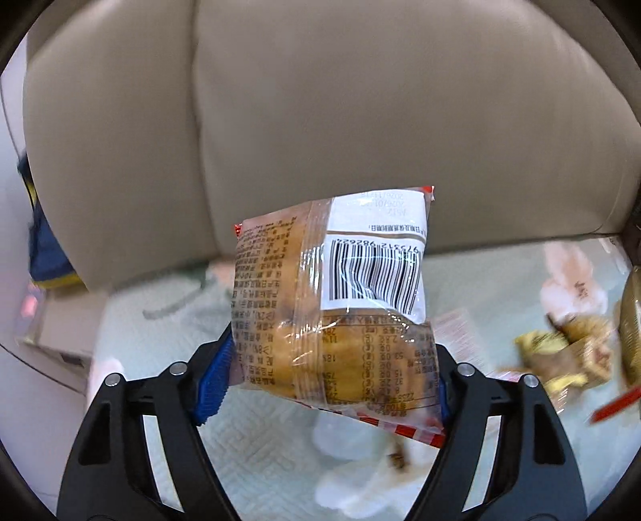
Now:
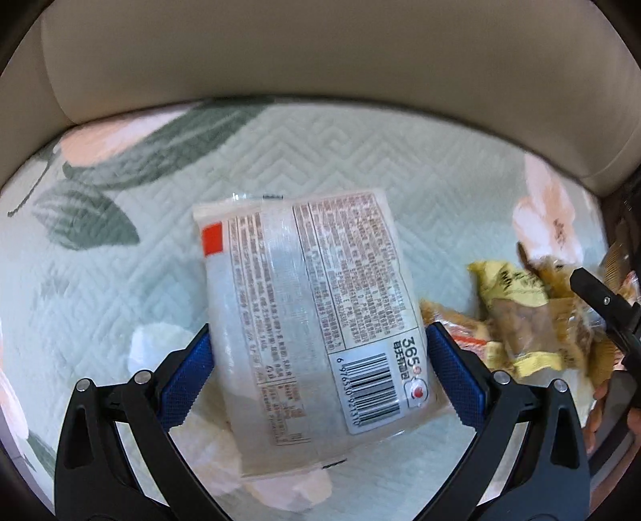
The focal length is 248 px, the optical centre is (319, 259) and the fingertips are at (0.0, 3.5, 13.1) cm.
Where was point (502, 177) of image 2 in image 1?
[528, 272]
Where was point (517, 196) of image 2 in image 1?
[542, 280]
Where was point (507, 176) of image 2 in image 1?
[532, 269]
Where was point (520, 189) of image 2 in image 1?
[544, 273]
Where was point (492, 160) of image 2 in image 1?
[522, 263]
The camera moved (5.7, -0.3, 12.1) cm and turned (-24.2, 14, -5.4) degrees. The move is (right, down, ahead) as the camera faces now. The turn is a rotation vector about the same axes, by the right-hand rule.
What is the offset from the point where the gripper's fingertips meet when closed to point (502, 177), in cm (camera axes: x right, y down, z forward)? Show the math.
Same point in image 1: (528, 272)
Lens distortion: too large to triangulate
Depth ≈ 13.9 cm
Right of the camera ≈ 13.6 cm
Down from the camera ≈ -6.1 cm
Offset = (right, down, depth) − fingertips = (13.6, -6.1, 13.9) − (0.0, 3.5, 13.1) = (13.6, -9.6, 0.8) cm
Between the fingers? no
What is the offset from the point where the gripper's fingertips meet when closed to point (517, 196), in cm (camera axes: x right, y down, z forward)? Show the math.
Same point in image 1: (542, 280)
Lens distortion: too large to triangulate
Depth ≈ 13.9 cm
Right of the camera ≈ 15.2 cm
Down from the camera ≈ -4.9 cm
Offset = (right, down, depth) − fingertips = (15.2, -4.9, 13.9) − (0.0, 3.5, 13.1) = (15.2, -8.4, 0.8) cm
Between the fingers? no
